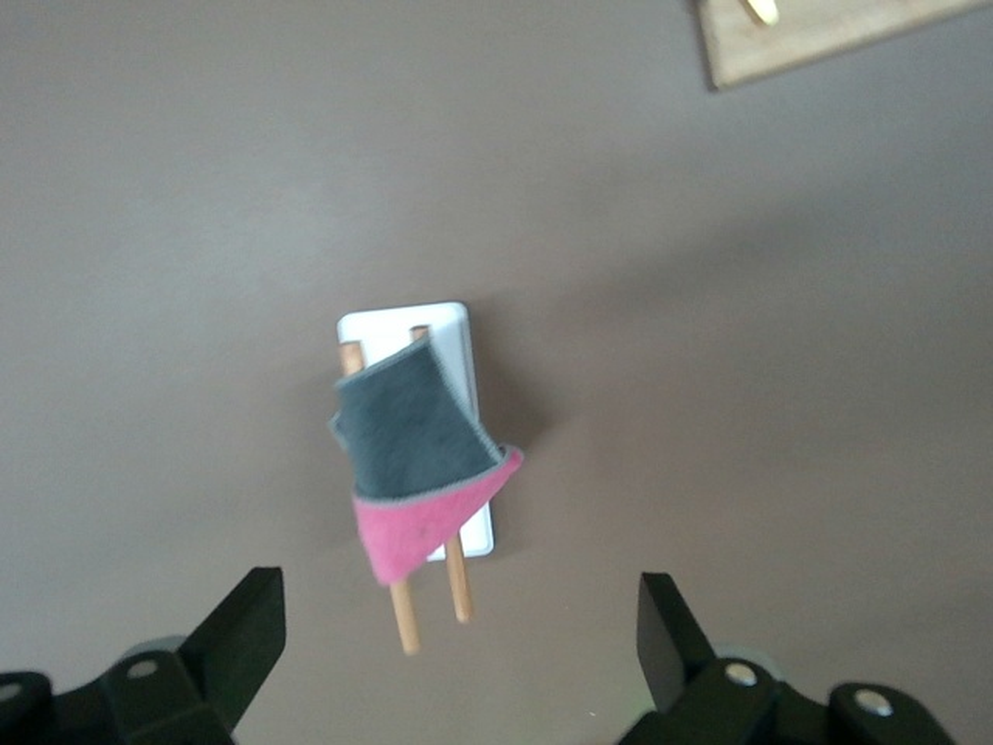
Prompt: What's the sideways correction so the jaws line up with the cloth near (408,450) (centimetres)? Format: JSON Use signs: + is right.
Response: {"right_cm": -5}

